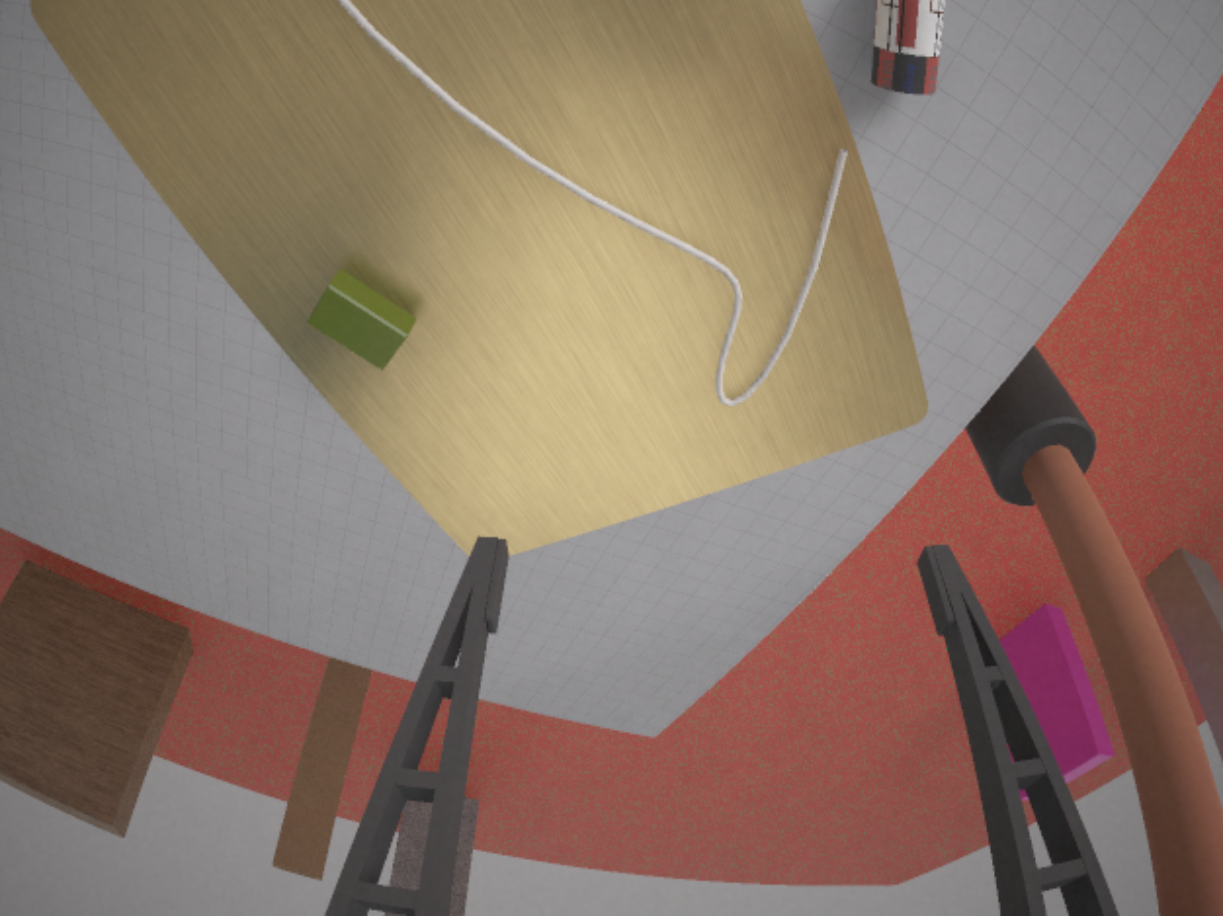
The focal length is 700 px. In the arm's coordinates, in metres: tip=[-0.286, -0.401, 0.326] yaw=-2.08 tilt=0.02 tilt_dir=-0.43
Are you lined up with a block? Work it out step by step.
Block: at (362, 319)
Where the gripper would land: (667, 119)
Gap right in the image ≈ -0.174 m
Gap up in the image ≈ -0.111 m
Image right, in the arm's axes = (cos(yaw), sin(yaw)) = (cos(-2.08), sin(-2.08)) = (-0.487, -0.873)
Image up, in the arm's axes = (-sin(yaw), cos(yaw)) = (0.873, -0.487)
Move = gap right * image right + gap up * image up = -0.174 * (-0.487, -0.873) + (-0.111) * (0.873, -0.487) = (-0.012, 0.206) m
New position = tip + move = (-0.286, -0.401) + (-0.012, 0.206) = (-0.298, -0.195) m
Length of the move = sqrt((-0.012)^2 + 0.206^2) = 0.206 m
Lined up (within 0.02 m)? 0.206 >= 0.02, so no
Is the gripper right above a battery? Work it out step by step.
Battery: at (907, 34)
Where the gripper would land: (667, 119)
Gap right in the image ≈ 0.108 m
Gap up in the image ≈ 0.063 m
Image right, in the arm's axes = (cos(yaw), sin(yaw)) = (cos(-2.08), sin(-2.08)) = (-0.487, -0.873)
Image up, in the arm's axes = (-sin(yaw), cos(yaw)) = (0.873, -0.487)
Move = gap right * image right + gap up * image up = 0.108 * (-0.487, -0.873) + 0.063 * (0.873, -0.487) = (0.002, -0.125) m
New position = tip + move = (-0.286, -0.401) + (0.002, -0.125) = (-0.284, -0.526) m
Length of the move = sqrt(0.002^2 + (-0.125)^2) = 0.125 m
Lined up (within 0.02 m)? 0.125 >= 0.02, so no
